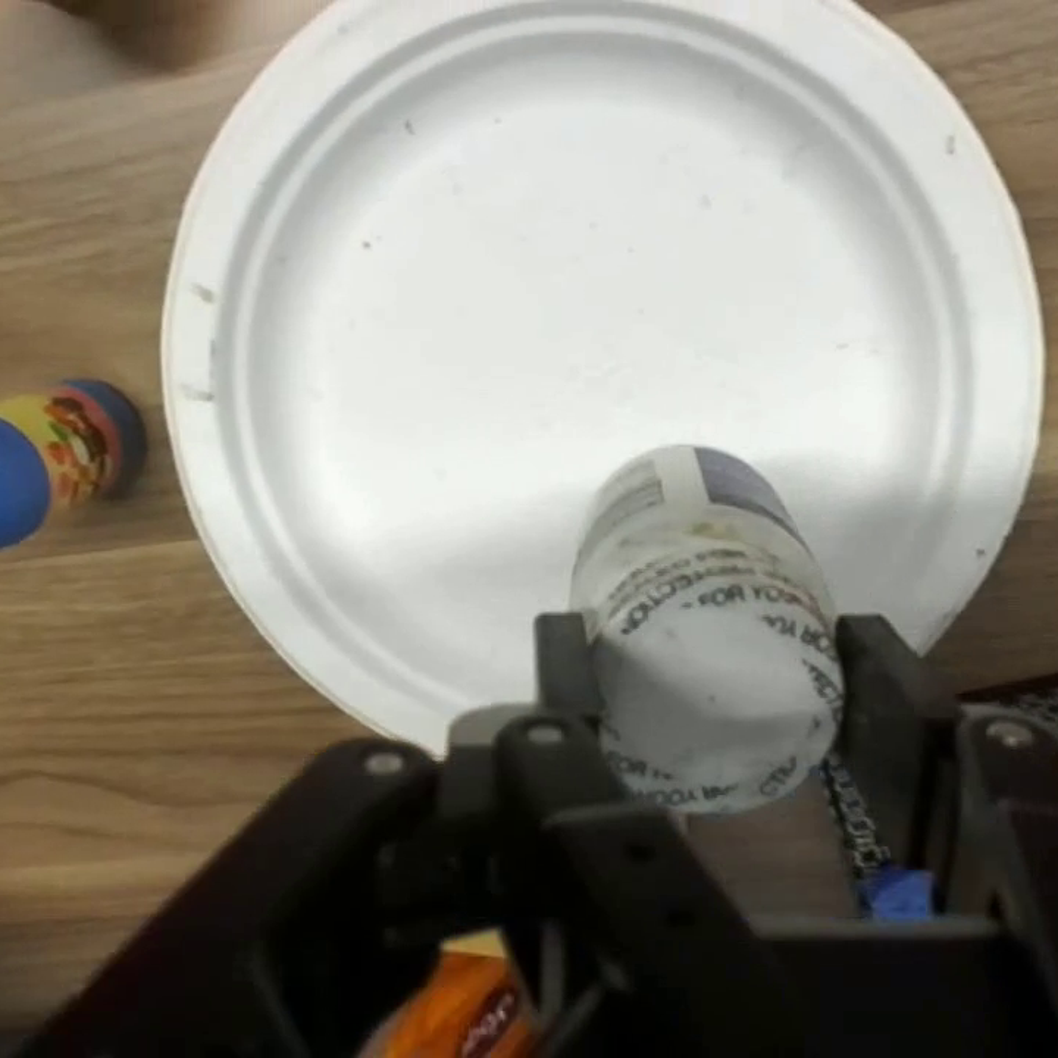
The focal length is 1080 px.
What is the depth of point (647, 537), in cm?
17.9
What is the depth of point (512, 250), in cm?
27.7
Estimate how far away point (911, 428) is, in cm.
27.3
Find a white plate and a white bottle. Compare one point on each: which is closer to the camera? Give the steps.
White plate: at (595, 229), depth ≈ 27.3 cm
White bottle: at (700, 589), depth ≈ 16.1 cm
Compare the depths: 16.1 < 27.3
Closer: white bottle
